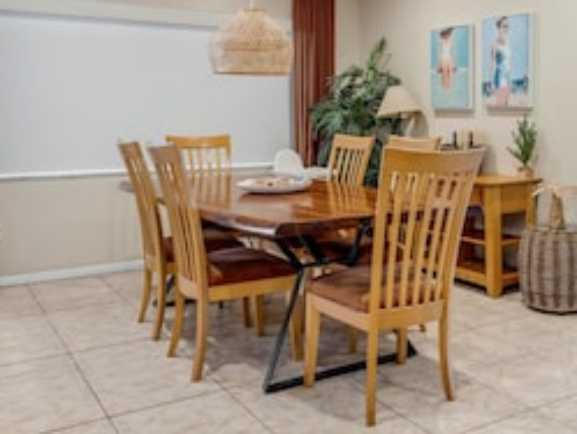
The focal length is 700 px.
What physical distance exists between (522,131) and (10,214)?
3.64 m

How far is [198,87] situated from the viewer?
597 centimetres

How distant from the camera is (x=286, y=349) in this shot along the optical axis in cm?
374

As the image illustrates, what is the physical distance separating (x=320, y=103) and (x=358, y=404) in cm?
363

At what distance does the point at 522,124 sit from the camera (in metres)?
4.54

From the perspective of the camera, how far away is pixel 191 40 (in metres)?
5.88

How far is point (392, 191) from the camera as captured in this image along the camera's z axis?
272cm

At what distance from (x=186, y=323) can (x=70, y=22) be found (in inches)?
102

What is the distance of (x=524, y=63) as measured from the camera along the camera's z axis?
4.53 metres

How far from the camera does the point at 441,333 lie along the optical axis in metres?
2.94

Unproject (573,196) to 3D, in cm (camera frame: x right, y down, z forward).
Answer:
(173, -12, 406)

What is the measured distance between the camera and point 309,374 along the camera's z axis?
3158mm

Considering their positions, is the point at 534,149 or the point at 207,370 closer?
the point at 207,370

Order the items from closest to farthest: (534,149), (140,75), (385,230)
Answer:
(385,230) < (534,149) < (140,75)

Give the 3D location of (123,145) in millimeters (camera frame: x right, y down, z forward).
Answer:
(-813, -387, 3818)

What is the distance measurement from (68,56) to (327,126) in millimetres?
2032

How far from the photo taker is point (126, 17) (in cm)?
559

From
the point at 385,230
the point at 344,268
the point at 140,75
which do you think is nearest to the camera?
the point at 385,230

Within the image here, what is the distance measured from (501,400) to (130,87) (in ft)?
13.0

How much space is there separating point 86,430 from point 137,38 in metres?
3.54

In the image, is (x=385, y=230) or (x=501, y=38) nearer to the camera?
(x=385, y=230)

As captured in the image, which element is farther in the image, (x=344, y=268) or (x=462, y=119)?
(x=462, y=119)

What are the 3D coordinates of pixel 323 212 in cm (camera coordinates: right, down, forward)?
(16, -3, 306)
